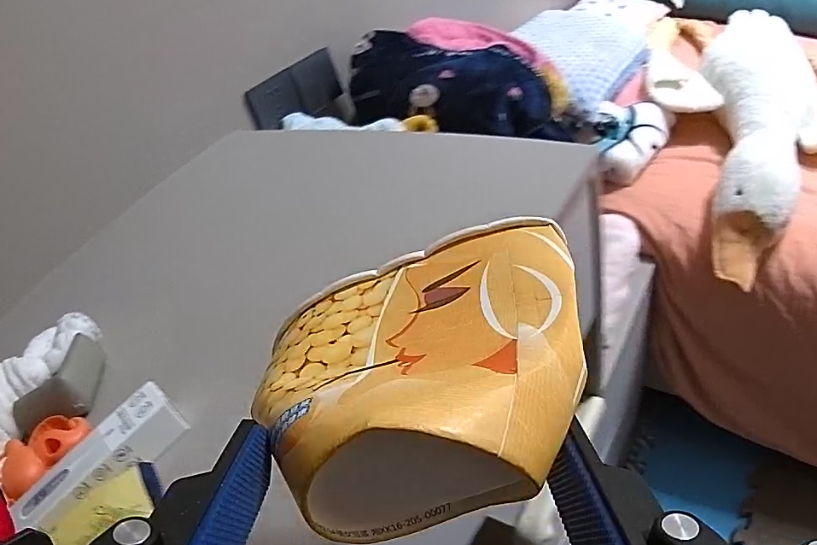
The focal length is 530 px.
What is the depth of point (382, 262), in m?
0.348
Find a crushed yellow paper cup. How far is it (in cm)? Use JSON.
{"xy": [417, 399], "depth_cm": 9.9}
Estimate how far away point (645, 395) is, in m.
1.029
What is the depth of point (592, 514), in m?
0.087
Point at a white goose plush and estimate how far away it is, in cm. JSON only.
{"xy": [758, 79], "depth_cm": 75.6}
